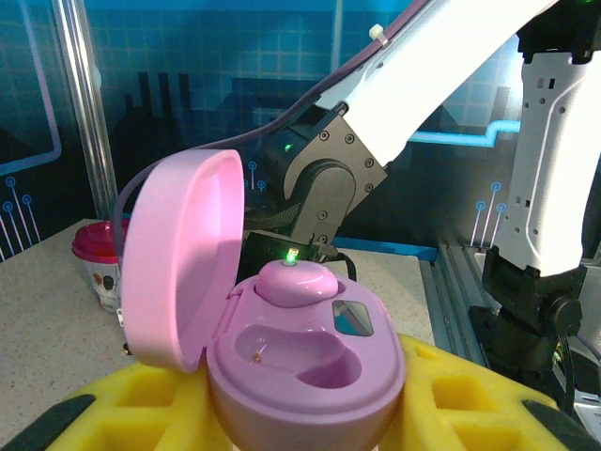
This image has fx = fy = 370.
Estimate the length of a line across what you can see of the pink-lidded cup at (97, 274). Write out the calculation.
Real size: about 11.8 cm
Endpoints: (89, 224), (104, 308)
Size in the image = sqrt((104 - 89)^2 + (308 - 224)^2) = 85 px
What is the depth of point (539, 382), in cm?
39.0
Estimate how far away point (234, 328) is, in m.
0.079
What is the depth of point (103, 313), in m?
0.500
